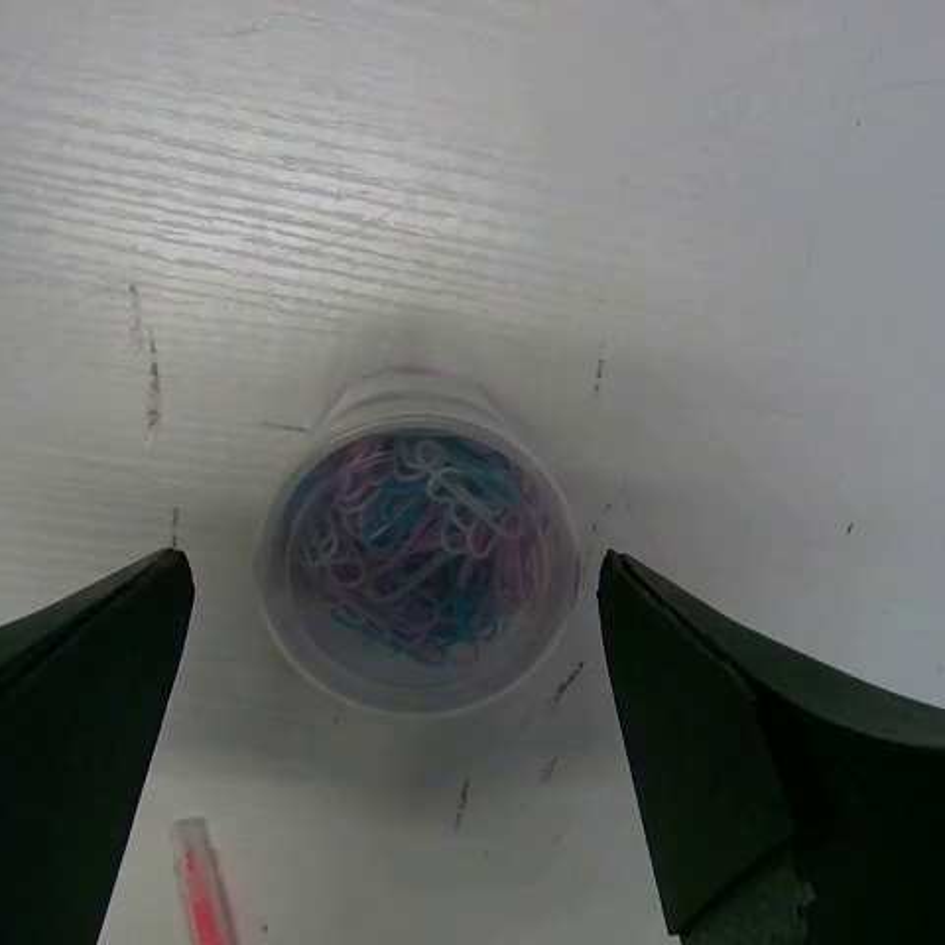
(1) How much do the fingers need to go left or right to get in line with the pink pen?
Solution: left 54 mm
